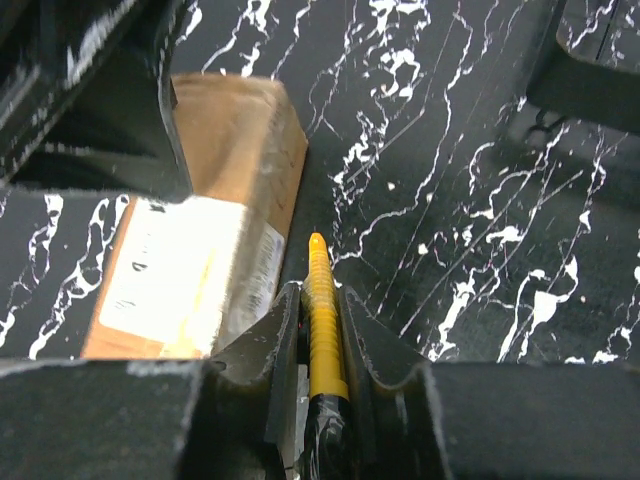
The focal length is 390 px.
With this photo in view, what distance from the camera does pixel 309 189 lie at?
280 millimetres

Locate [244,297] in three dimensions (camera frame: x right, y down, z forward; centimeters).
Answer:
(-4.4, 2.9, 21.6)

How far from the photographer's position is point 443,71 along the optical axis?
28.5 centimetres

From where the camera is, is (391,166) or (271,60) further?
(271,60)

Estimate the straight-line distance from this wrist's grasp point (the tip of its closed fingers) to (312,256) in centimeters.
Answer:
2.0

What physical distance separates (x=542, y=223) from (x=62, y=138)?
0.26 meters

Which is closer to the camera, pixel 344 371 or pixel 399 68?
pixel 344 371

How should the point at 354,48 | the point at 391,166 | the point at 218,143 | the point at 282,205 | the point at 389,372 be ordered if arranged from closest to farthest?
the point at 389,372 → the point at 218,143 → the point at 282,205 → the point at 391,166 → the point at 354,48

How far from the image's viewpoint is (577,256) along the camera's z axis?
241 millimetres

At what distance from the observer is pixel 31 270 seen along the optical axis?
30.1 centimetres

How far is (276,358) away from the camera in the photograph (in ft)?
0.27

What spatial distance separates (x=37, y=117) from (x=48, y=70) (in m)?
0.01

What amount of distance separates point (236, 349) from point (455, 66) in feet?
0.91

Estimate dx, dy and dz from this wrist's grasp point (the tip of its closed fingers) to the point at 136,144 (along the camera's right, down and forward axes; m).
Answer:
(-0.071, -0.058, 0.003)

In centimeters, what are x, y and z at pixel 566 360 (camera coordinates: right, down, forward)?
(14.3, 6.8, 22.8)

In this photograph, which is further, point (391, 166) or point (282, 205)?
point (391, 166)

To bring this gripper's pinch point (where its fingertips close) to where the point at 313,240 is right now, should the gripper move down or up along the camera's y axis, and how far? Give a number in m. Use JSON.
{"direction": "up", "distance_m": 0.021}

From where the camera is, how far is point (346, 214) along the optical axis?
10.69 inches

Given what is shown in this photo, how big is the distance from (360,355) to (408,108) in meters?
0.24

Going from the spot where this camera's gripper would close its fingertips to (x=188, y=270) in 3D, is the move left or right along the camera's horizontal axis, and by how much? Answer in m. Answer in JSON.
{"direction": "left", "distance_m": 0.067}

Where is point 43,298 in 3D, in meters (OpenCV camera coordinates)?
(-0.213, 0.041, 0.294)

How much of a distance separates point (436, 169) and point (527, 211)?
0.07 m

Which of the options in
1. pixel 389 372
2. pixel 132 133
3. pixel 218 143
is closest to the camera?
pixel 389 372

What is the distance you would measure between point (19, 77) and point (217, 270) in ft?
0.36

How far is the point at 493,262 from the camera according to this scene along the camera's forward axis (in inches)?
9.78

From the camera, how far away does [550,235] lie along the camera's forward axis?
24.7 centimetres

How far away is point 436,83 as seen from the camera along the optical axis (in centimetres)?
28.4
